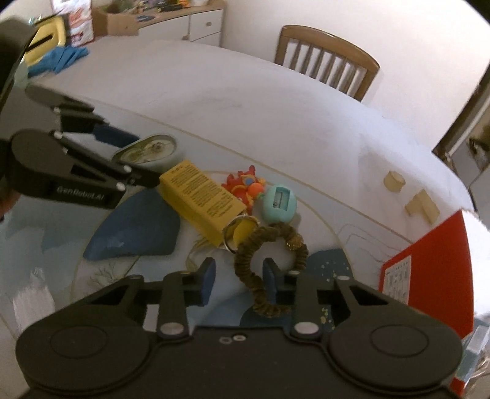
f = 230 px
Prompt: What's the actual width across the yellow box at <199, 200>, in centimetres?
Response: 4.0

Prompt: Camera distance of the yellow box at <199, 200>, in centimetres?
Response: 17.2

